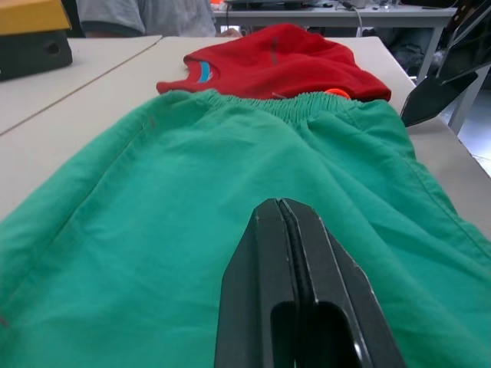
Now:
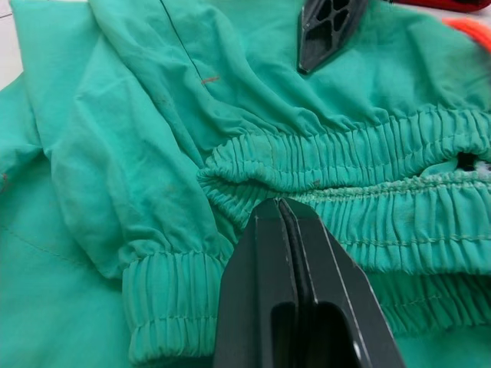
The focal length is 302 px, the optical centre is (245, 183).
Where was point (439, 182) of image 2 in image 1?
out of view
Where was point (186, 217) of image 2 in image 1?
out of view
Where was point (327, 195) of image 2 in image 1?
out of view
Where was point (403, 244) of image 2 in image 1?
out of view
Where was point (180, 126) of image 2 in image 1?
out of view
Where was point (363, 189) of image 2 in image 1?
out of view
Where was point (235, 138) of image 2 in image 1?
out of view
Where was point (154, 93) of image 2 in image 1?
out of view
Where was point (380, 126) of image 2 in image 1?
out of view
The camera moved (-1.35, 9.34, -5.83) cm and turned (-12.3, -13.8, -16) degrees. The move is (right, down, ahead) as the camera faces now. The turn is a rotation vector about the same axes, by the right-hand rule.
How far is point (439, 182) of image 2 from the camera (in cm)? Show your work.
In image 1: out of view, so can't triangulate
Estimated depth ≈ 8.3 cm
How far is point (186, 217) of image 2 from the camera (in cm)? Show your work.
In image 1: out of view, so can't triangulate
Estimated depth ≈ 9.2 cm
